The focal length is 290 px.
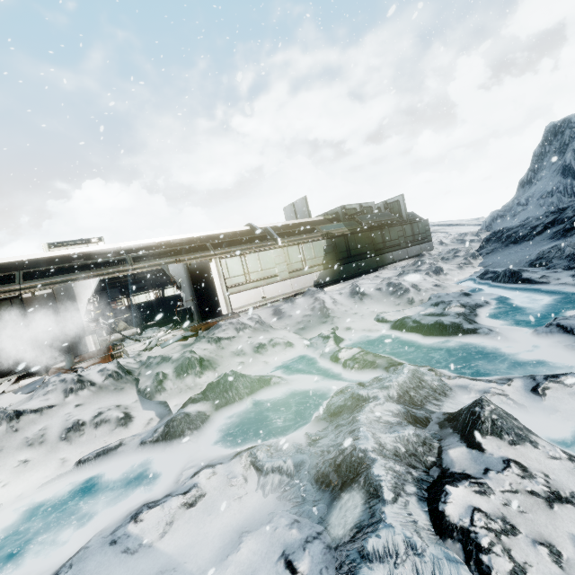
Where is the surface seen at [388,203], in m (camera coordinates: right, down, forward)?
(8.20, -6.81, 23.31)

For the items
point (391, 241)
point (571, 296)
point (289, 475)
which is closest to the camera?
point (289, 475)

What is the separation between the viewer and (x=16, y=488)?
5016 mm

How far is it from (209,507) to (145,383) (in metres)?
4.93

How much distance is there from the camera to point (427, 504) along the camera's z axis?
2.70 meters

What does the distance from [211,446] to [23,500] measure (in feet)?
10.4

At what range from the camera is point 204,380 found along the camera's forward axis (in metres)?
7.80

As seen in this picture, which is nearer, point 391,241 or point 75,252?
point 75,252

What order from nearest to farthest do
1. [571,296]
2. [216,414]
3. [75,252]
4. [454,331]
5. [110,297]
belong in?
[216,414] → [454,331] → [571,296] → [75,252] → [110,297]

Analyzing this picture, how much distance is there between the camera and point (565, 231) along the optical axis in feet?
49.5

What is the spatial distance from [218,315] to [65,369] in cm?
594

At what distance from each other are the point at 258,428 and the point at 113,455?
2748 millimetres

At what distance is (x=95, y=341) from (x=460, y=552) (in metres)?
12.1

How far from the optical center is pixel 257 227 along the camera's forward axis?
1736 cm

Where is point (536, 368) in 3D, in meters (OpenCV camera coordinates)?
(4.71, 1.54, 5.43)

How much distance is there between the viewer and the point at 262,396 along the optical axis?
21.9ft

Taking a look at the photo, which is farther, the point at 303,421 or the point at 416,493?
the point at 303,421

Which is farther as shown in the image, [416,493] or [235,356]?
[235,356]

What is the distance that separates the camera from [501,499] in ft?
8.33

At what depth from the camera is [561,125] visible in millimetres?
30406

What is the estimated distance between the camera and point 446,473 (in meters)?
3.04

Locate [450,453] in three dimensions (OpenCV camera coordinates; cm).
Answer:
(187, 191, 330)

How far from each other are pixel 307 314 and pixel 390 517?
9031 mm
